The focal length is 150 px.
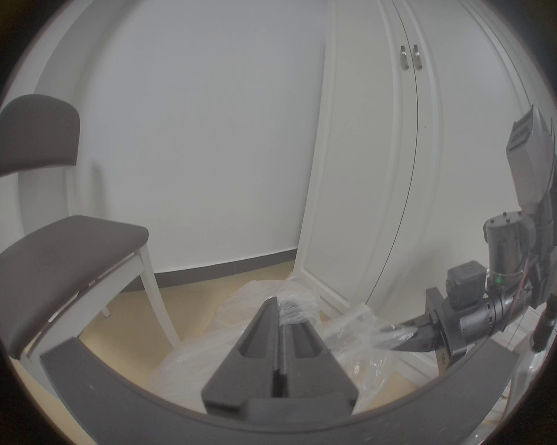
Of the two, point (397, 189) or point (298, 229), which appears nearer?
point (397, 189)

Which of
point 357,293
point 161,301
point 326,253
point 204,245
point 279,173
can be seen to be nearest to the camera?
point 161,301

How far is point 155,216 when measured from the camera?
1.705ft

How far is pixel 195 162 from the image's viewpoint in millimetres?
547

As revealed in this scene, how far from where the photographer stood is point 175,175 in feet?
1.71

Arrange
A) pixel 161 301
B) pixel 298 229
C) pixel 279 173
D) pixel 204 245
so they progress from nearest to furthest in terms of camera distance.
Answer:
pixel 161 301 < pixel 204 245 < pixel 279 173 < pixel 298 229

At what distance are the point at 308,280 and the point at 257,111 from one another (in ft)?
2.73

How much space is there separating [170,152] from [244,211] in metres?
0.43

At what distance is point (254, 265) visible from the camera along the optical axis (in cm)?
89.9

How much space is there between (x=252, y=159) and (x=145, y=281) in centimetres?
63.3

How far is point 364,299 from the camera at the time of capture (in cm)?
44.5

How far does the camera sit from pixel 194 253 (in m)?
0.67

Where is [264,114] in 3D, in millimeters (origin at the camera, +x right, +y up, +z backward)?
(-65, 525, -626)

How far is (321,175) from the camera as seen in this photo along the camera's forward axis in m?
0.58

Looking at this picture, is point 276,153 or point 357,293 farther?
point 276,153

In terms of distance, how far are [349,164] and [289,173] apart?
40.0 cm

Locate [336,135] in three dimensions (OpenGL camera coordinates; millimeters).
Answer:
(224, 336, -500)

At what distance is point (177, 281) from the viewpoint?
647 millimetres

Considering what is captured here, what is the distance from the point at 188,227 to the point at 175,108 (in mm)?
503

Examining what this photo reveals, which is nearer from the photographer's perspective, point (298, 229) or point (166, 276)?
point (166, 276)

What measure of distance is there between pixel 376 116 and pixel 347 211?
336mm

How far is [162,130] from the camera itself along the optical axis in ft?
1.41

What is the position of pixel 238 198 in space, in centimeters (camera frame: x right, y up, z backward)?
(-19.0, 11.8, -71.0)
